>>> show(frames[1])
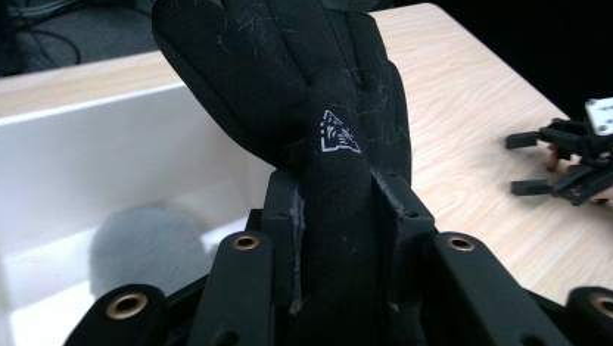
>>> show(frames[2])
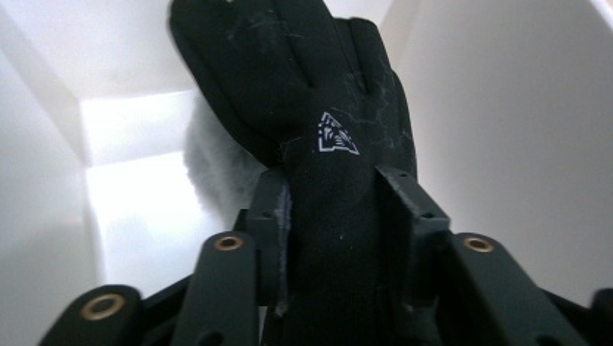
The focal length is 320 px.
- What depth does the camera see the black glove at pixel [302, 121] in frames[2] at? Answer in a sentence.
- Along the camera's viewing axis, the black glove at pixel [302, 121] in frames[2] is 10.2cm out.
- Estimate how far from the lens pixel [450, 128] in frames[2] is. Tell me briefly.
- From the lens, pixel [450, 128] in frames[2] is about 20.5cm away.
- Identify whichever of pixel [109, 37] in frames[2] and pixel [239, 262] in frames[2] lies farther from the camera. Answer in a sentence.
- Ranking pixel [109, 37] in frames[2] and pixel [239, 262] in frames[2] by depth, the farther comes out as pixel [109, 37] in frames[2].
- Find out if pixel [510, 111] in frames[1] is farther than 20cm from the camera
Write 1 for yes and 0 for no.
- 1
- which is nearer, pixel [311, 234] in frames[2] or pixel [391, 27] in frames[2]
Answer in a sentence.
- Between pixel [311, 234] in frames[2] and pixel [391, 27] in frames[2], the one closer to the camera is pixel [311, 234] in frames[2].
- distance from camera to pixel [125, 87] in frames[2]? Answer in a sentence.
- From where the picture was taken, pixel [125, 87] in frames[2] is about 21.2cm away.
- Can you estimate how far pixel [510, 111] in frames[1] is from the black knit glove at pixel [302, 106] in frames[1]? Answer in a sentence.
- The vector from the black knit glove at pixel [302, 106] in frames[1] to pixel [510, 111] in frames[1] has a length of 55.9cm.
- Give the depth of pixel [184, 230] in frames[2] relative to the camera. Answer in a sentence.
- Looking through the camera, pixel [184, 230] in frames[2] is about 19.6cm away.
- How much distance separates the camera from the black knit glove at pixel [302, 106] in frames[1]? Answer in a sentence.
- The black knit glove at pixel [302, 106] in frames[1] lies at roughly 10.7cm from the camera.
